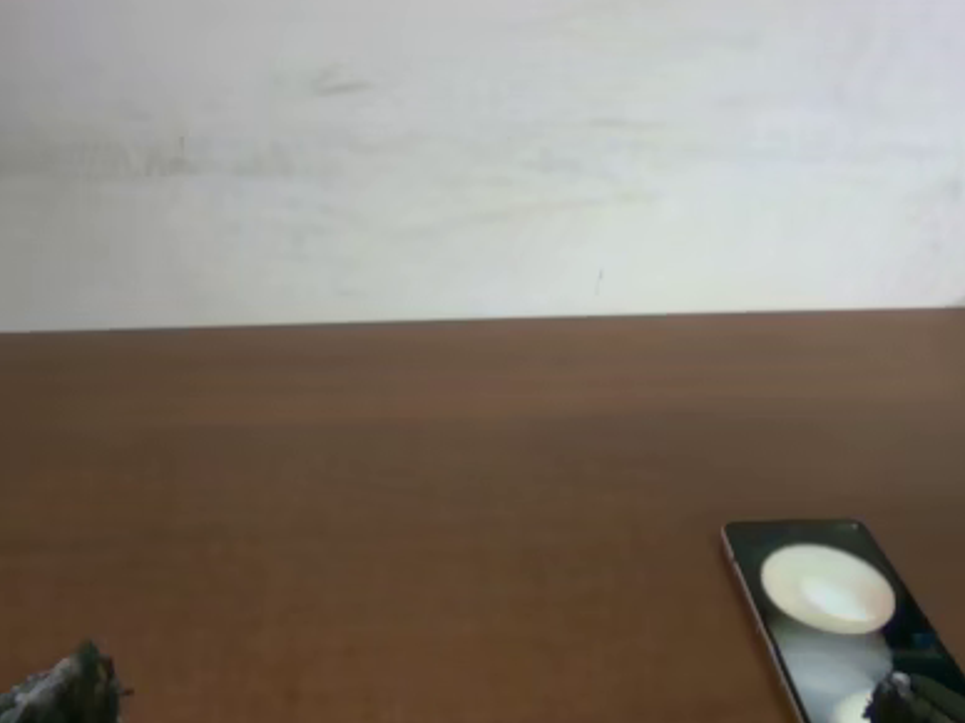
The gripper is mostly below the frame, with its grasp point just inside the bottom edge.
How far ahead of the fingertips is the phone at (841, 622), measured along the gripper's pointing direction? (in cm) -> Still 19 centimeters.
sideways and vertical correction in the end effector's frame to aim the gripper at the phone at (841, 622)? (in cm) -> You'd move 14 centimeters right and 15 centimeters down.
